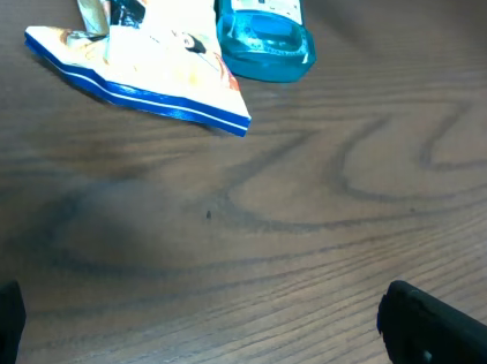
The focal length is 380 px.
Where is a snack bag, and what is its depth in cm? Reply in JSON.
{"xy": [144, 60], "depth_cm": 21.8}
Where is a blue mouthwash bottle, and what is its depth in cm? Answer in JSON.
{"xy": [268, 46], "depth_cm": 26.5}
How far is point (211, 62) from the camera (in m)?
0.241
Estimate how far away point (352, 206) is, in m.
0.274
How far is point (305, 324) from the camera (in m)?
0.230
